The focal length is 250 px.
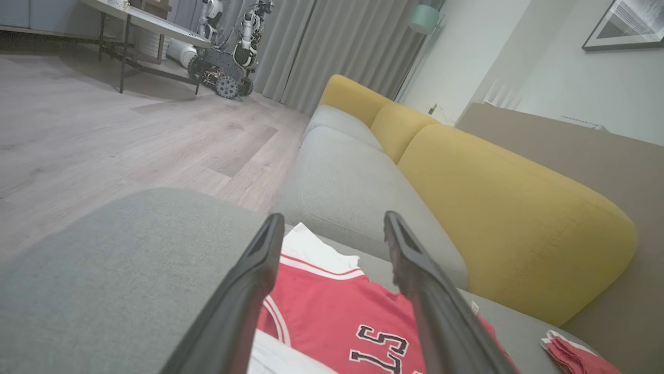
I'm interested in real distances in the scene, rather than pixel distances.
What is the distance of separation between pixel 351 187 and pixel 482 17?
221.6 centimetres

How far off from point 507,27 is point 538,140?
1.053 m

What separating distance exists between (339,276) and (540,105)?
5.889 feet

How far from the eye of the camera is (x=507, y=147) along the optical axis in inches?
50.10

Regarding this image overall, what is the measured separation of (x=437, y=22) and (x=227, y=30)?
247.2 centimetres

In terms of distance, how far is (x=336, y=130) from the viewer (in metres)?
1.606

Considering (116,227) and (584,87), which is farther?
(584,87)

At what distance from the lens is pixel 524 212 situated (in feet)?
2.279

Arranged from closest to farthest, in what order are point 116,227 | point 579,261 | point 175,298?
point 175,298
point 116,227
point 579,261

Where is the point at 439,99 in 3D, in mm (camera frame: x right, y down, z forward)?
(934, -857, 2188)

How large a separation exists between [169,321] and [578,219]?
33.12 inches

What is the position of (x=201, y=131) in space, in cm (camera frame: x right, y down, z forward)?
(-80.4, -41.8, 156.1)

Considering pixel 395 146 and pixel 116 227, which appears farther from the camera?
pixel 395 146

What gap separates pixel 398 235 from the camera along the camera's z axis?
9.2cm

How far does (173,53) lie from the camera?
108.23 inches

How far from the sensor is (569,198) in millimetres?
626

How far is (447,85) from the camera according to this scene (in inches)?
84.12

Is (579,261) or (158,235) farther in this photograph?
(579,261)

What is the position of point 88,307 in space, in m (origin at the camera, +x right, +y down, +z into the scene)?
(-0.219, 0.099, 0.219)

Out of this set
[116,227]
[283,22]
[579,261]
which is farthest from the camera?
[283,22]

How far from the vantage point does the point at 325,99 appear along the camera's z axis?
107.10 inches

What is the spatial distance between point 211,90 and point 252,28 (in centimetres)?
70.2

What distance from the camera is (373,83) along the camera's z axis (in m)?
3.418
